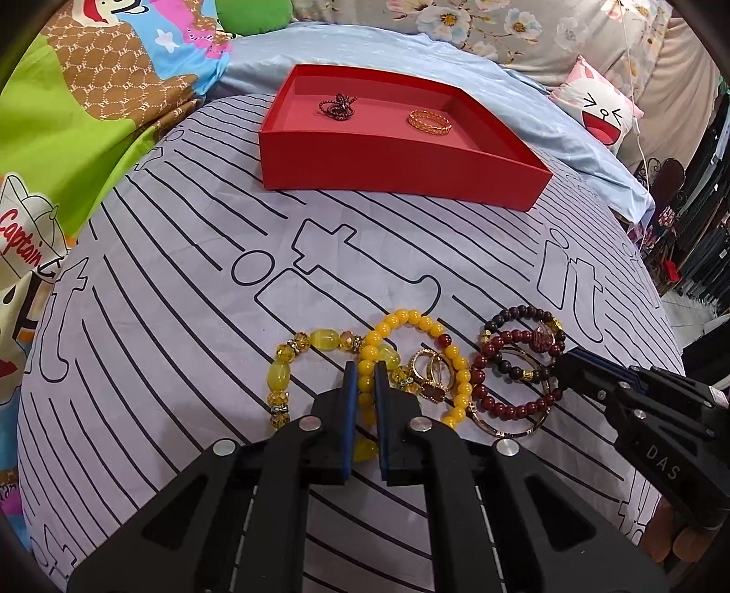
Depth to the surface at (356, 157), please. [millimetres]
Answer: 173
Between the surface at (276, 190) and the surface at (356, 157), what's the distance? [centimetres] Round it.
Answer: 6
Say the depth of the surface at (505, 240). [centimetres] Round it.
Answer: 20
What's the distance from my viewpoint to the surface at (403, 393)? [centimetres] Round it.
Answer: 9
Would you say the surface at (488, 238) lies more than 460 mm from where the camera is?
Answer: No.
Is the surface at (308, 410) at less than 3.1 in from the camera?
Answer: No.
